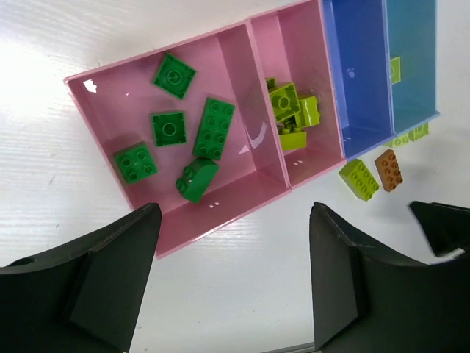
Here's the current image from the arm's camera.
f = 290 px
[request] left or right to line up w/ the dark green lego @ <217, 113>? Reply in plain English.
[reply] Horizontally, the dark green lego @ <217, 113> is offset from the gripper to the left.
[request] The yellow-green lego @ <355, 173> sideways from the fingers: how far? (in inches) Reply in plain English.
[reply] To be in line with the yellow-green lego @ <355, 173>, the fingertips should slide 6.8in right.
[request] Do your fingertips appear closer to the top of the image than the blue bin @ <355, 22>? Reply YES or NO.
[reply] NO.
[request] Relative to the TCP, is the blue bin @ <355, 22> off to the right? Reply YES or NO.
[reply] YES
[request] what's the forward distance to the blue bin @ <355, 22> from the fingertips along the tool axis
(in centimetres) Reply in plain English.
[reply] The axial distance from the jaws to the blue bin @ <355, 22> is 25.6cm.
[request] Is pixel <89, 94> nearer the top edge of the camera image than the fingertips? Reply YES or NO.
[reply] YES.
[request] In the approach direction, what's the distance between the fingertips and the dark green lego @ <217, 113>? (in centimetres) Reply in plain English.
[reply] In the pointing direction, the distance still to close between the jaws and the dark green lego @ <217, 113> is 16.8cm.
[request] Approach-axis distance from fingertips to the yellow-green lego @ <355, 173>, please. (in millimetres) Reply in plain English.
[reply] Projected onto the approach axis, the distance from the fingertips to the yellow-green lego @ <355, 173> comes to 183mm.
